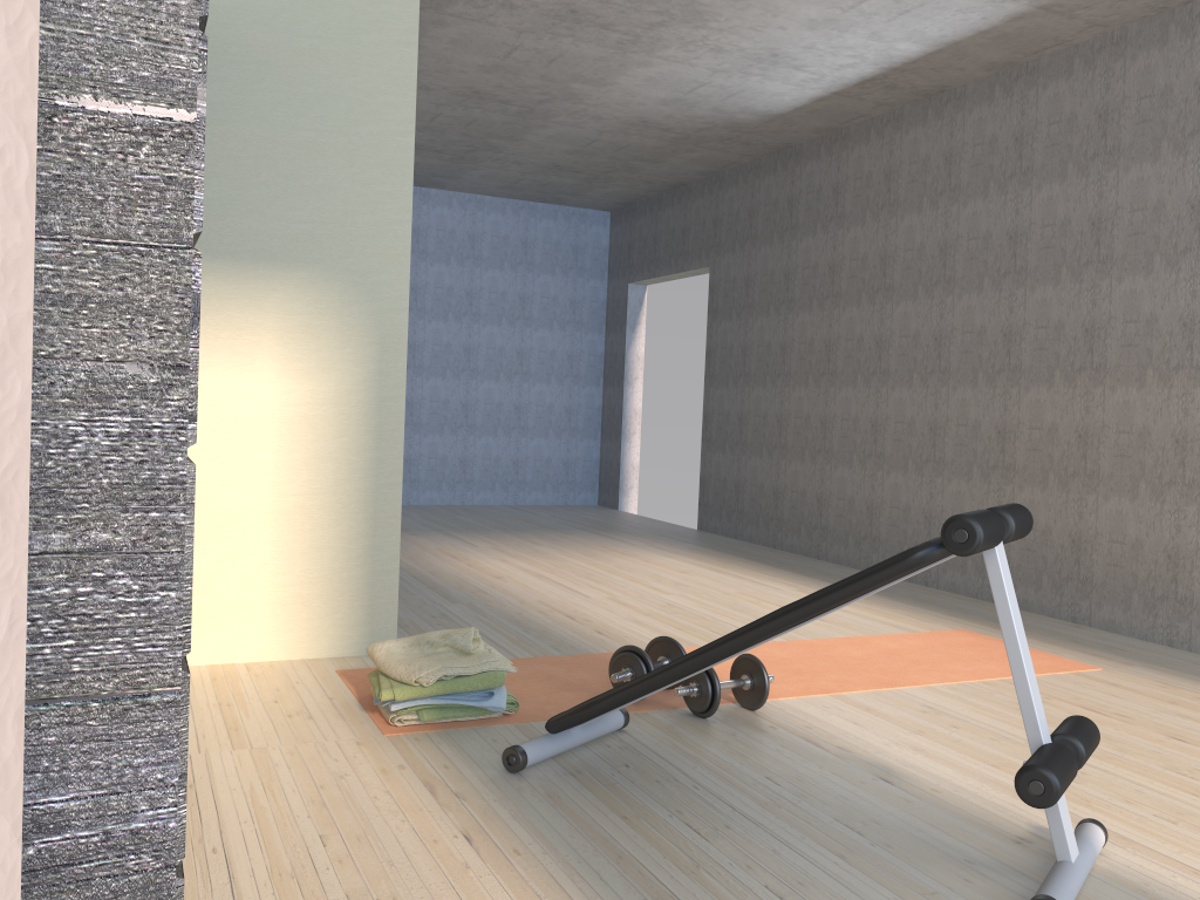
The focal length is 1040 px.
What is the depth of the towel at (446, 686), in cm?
310.1
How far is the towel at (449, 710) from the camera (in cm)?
314.6
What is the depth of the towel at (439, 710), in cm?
314.6
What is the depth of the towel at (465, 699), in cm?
312.1
